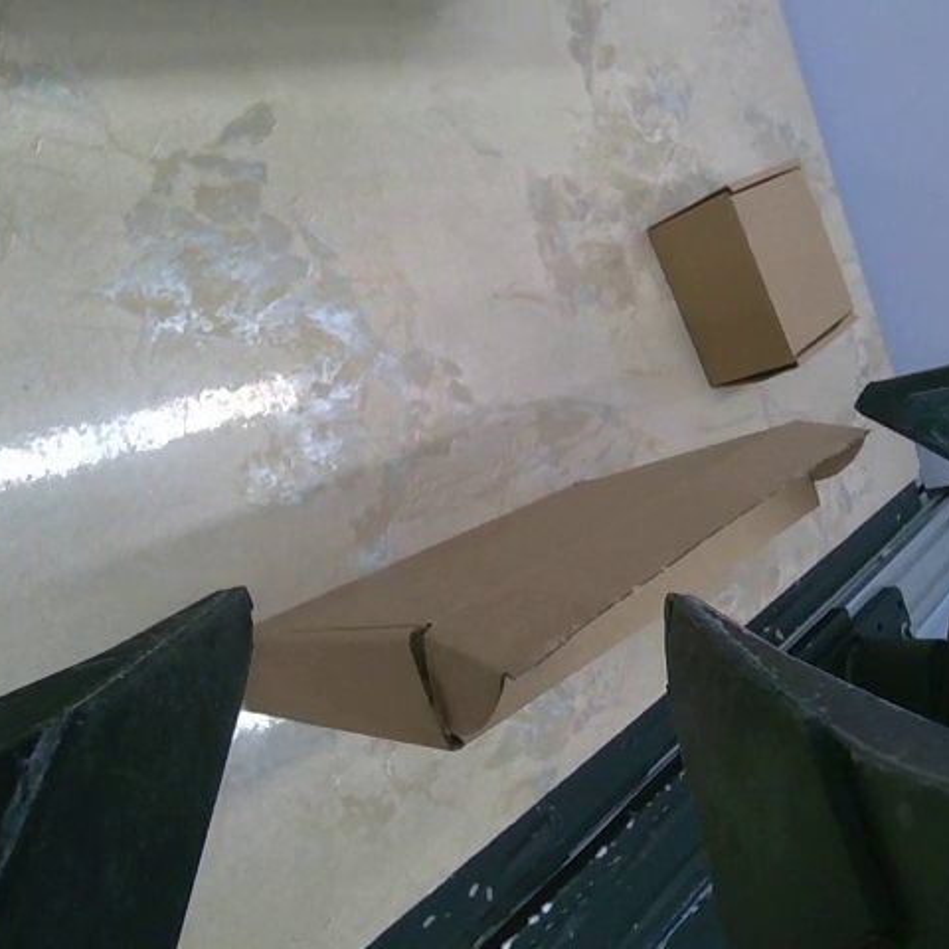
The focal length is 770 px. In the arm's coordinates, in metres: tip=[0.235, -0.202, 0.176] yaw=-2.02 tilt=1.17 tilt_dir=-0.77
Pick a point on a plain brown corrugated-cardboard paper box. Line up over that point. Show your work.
Plain brown corrugated-cardboard paper box: at (420, 653)
Spot straight below the gripper: (189, 630)
Error right in the picture ~ 0.018 m
Error up in the picture ~ -0.008 m
Picture right, in the arm's axes = (cos(yaw), sin(yaw)) = (cos(-2.02), sin(-2.02)) = (-0.434, -0.901)
Picture up, in the arm's axes = (-sin(yaw), cos(yaw)) = (0.901, -0.434)
Move = error right * picture right + error up * picture up = 0.018 * (-0.434, -0.901) + (-0.008) * (0.901, -0.434) = (-0.015, -0.013) m
New position = tip + move = (0.235, -0.202) + (-0.015, -0.013) = (0.220, -0.215) m
Length of the move = sqrt((-0.015)**2 + (-0.013)**2) = 0.01985 m
Lined up before the move (within 0.02 m)? 0.01985 < 0.02, so yes
